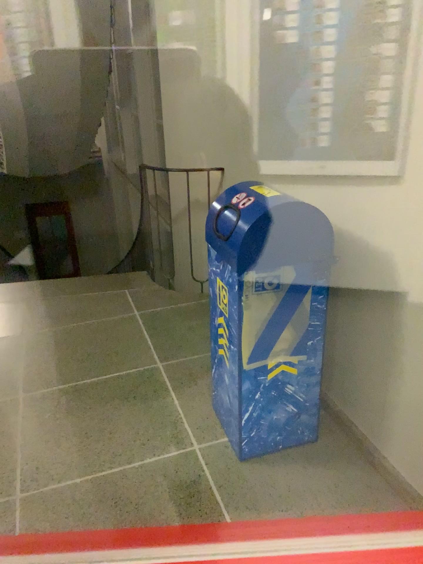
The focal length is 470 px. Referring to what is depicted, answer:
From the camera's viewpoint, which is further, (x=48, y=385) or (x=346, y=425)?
(x=48, y=385)

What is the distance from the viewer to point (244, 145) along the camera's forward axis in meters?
0.86

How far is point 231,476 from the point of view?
1869 mm

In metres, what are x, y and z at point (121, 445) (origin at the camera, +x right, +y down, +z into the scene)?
(-0.31, 0.59, 1.63)

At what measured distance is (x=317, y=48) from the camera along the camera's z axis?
188 cm

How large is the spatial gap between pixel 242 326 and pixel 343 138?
2.70ft

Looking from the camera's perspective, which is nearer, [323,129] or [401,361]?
[401,361]

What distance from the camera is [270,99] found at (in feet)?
7.58

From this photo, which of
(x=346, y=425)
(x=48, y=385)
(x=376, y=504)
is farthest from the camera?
(x=48, y=385)

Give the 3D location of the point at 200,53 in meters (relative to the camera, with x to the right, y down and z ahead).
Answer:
(-0.07, -1.52, 3.21)

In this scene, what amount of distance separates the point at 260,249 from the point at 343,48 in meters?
1.05

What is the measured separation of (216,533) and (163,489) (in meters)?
1.44

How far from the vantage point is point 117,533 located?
48 centimetres

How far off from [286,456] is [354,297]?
2.38 feet

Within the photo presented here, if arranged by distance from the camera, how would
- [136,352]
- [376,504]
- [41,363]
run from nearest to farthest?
[136,352] → [376,504] → [41,363]

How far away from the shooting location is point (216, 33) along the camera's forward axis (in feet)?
9.58

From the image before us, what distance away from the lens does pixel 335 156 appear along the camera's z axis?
1.89 m

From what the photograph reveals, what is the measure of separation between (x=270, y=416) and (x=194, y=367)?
1.05 m

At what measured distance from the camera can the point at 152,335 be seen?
35.4 inches

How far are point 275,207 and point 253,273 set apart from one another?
242 mm

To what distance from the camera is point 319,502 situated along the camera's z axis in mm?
1736

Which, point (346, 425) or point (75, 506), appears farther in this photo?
point (346, 425)

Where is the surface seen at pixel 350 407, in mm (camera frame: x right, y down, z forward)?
(615, 580, 2066)
